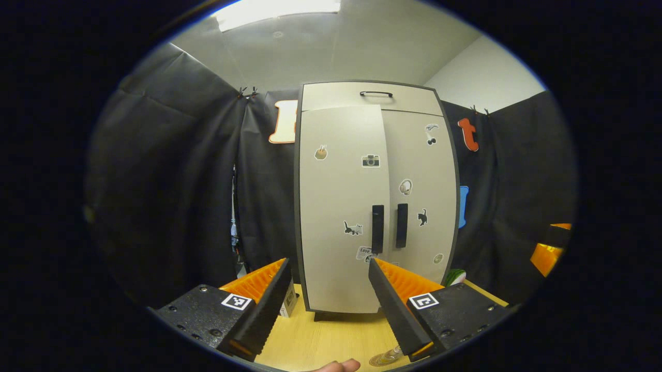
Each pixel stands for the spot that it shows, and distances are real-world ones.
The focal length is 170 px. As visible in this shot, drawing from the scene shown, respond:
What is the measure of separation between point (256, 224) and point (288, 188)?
28.0cm

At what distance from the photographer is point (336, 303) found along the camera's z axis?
16.18 inches

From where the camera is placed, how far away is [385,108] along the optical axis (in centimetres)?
43.8

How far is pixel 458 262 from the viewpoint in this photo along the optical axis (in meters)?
0.661

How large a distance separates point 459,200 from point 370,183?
299 millimetres

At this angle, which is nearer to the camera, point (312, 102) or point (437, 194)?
point (437, 194)

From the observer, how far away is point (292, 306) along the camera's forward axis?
1.881 feet

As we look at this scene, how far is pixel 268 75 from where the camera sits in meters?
1.531

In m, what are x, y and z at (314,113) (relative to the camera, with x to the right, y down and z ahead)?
(-0.045, -0.246, 0.431)

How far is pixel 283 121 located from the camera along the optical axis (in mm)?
782

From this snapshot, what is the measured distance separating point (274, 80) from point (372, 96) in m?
1.980

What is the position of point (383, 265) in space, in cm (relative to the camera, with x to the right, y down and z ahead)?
(4.8, 7.9, 12.9)

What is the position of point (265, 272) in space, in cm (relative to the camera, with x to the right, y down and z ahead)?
(-5.4, 7.8, 11.2)

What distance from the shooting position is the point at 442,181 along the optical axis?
15.24 inches

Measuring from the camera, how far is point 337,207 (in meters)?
0.399

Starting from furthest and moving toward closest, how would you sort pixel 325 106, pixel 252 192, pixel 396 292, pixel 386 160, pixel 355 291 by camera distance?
pixel 252 192 > pixel 325 106 > pixel 355 291 > pixel 386 160 > pixel 396 292

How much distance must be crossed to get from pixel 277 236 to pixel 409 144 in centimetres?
76.2

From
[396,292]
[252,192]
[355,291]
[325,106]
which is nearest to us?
[396,292]

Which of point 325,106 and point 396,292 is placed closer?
point 396,292

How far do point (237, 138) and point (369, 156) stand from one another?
0.745 metres

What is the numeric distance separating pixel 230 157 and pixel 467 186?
1259mm

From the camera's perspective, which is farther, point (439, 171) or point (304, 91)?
point (304, 91)

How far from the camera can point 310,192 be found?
0.432 metres
